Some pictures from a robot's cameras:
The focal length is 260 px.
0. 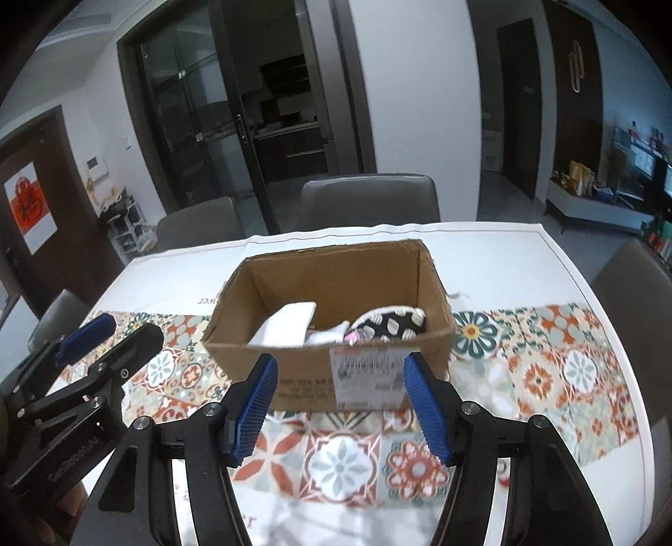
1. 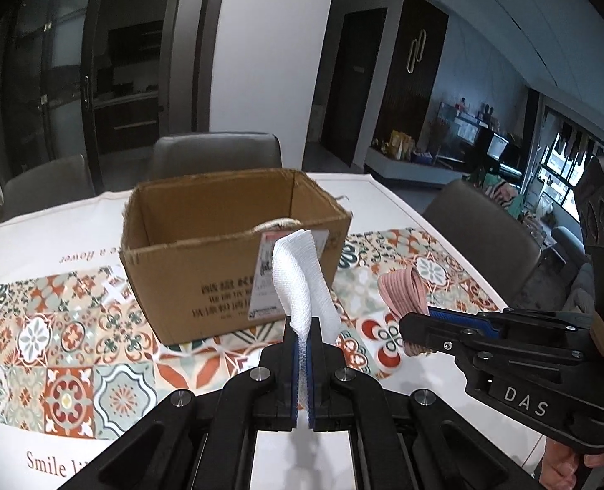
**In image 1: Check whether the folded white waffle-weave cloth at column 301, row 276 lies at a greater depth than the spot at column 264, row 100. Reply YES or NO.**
NO.

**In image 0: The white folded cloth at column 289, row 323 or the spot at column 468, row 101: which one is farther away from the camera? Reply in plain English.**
The spot at column 468, row 101, by depth.

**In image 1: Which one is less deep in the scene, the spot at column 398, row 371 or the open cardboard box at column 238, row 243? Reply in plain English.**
Pretty sure it's the open cardboard box at column 238, row 243.

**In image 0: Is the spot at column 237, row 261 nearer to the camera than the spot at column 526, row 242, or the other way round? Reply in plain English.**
The spot at column 526, row 242, it seems.

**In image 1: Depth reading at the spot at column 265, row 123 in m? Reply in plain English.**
Roughly 1.333 m.

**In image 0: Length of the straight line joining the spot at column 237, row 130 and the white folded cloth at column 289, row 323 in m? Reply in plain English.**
It comes to 1.467 m.

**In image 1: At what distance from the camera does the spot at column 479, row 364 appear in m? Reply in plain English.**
Roughly 0.076 m.

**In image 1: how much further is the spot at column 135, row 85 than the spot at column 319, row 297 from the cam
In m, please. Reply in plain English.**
That's about 2.162 m.

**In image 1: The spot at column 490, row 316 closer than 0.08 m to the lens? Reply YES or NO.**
NO.

